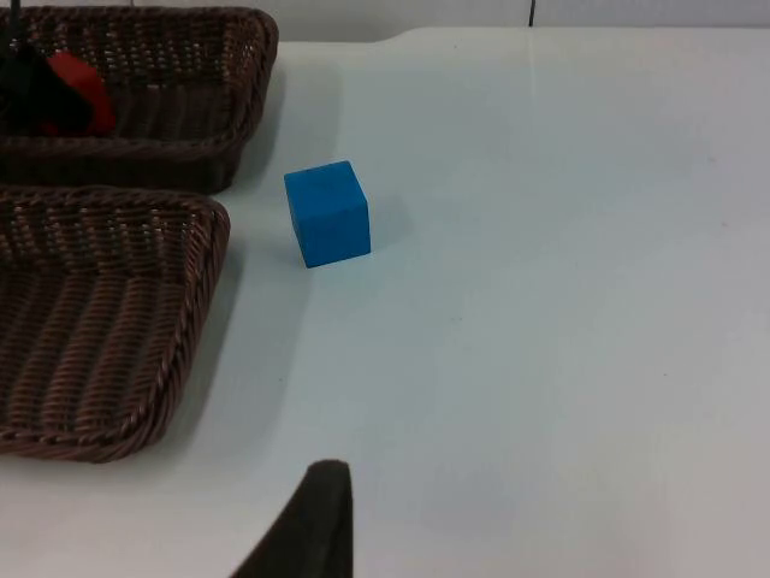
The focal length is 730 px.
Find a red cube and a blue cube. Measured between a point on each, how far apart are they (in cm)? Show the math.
Red cube: at (83, 81), depth ~ 56.4 cm
Blue cube: at (327, 213), depth ~ 49.1 cm
Difference across the image ~ 22.0 cm
Depth difference = 56.4 - 49.1 = 7.3 cm
Total distance = sqrt(difference across the image**2 + depth difference**2) = sqrt(22.0**2 + 7.3**2) = 23.2 cm
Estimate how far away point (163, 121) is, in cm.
61.3
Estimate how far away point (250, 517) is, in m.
0.406
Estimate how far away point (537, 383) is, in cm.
45.4
